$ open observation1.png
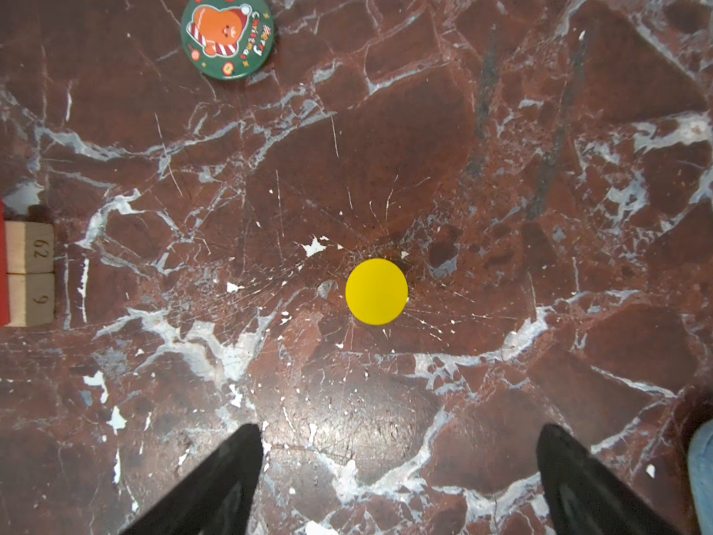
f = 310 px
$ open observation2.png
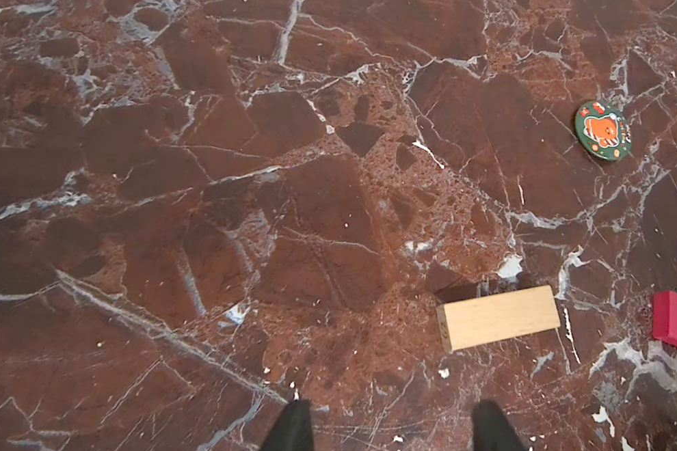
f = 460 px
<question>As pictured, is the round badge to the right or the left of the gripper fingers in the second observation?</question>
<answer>right</answer>
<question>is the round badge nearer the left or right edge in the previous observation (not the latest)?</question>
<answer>left</answer>
